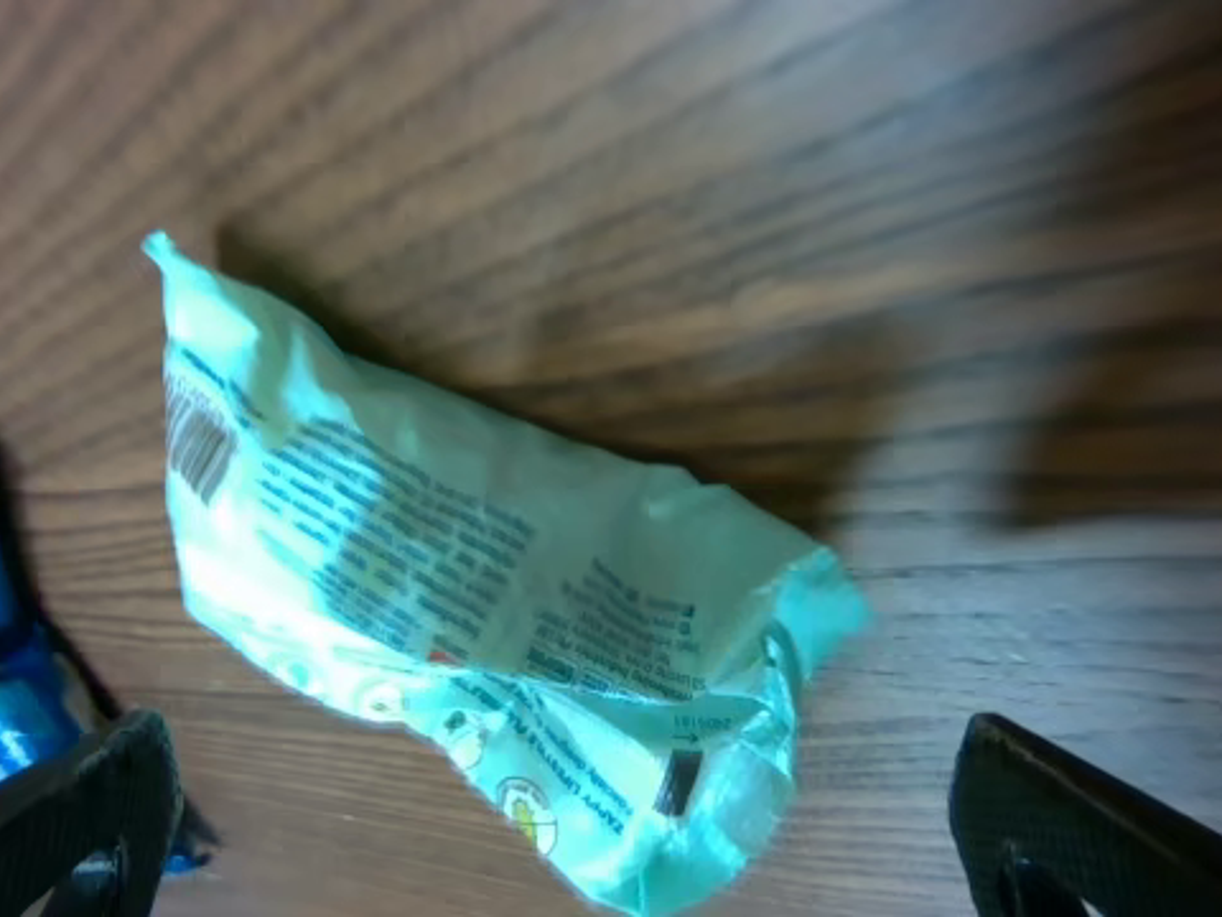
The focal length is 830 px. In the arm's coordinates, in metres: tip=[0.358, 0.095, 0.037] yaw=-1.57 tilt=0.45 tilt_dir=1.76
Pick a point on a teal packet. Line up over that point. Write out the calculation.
Teal packet: pixel (497, 584)
Where the gripper would land: (612, 668)
Offset right in the picture: about -0.019 m
Offset up in the picture: about 0.006 m
Picture right, in the arm's axes = (cos(yaw), sin(yaw)) = (cos(-1.57), sin(-1.57)) = (0.001, -1.000)
Picture up, in the arm's axes = (-sin(yaw), cos(yaw)) = (1.000, 0.001)
Move = offset right * picture right + offset up * picture up = -0.019 * (0.001, -1.000) + 0.006 * (1.000, 0.001) = (0.006, 0.019) m
Target = tip + move = (0.358, 0.095) + (0.006, 0.019) = (0.364, 0.114) m
Distance to move = sqrt(0.006^2 + 0.019^2) = 0.01992 m
Lined up to begin with (within 0.02 m)? 0.01992 < 0.02, so yes
